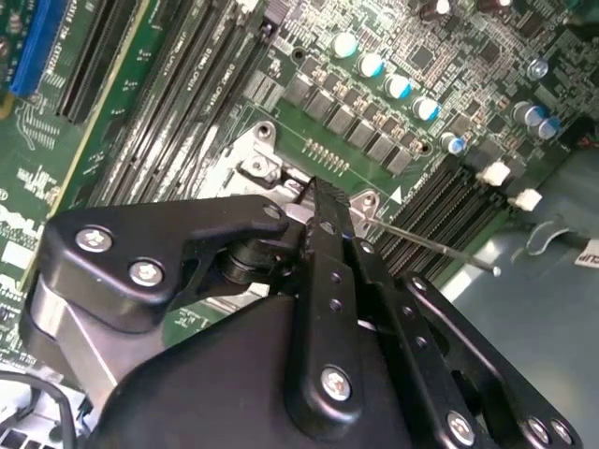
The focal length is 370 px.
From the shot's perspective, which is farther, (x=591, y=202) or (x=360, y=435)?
(x=591, y=202)

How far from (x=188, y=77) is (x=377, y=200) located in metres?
0.095

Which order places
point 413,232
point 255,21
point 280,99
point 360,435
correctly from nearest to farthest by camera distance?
1. point 360,435
2. point 255,21
3. point 280,99
4. point 413,232

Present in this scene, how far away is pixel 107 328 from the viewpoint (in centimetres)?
6.9

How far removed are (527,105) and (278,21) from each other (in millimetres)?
106

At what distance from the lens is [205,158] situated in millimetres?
159

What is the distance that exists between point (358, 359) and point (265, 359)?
0.060ft

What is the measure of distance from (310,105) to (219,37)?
0.042 meters

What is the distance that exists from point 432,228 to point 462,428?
0.121m

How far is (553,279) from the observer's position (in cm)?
14.9

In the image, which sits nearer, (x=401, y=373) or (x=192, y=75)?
(x=401, y=373)

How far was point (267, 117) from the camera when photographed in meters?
0.153

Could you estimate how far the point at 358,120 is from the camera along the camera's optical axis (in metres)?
0.152

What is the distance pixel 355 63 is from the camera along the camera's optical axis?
0.146m

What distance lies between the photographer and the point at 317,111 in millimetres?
147

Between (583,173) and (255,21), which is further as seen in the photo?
(583,173)

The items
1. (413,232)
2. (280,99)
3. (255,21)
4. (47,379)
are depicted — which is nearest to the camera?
(255,21)

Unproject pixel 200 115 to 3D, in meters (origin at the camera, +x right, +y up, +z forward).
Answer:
(-0.040, 0.043, 0.151)

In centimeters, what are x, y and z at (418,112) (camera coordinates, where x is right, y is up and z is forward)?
(4.8, 4.4, 14.8)

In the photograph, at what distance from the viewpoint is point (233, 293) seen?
0.112m

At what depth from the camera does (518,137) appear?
0.529ft

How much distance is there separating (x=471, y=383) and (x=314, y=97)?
11.1 cm

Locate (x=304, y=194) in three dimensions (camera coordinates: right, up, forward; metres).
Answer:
(0.003, 0.012, 0.160)
